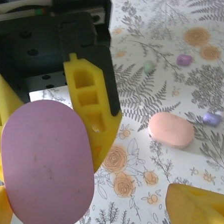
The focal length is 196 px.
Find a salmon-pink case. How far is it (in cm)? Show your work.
Pixel: (171, 129)
Opposite edges: (149, 121), (192, 139)
Span in pixels = sqrt((192 - 149)^2 + (139 - 121)^2) = 47 px
True span ≈ 5.9 cm
Depth = focal length * true span / span in pixels = 196 * 5.9 / 47 = 24.6 cm
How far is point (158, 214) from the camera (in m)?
0.247
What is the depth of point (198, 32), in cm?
33.5
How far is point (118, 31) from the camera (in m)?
0.385
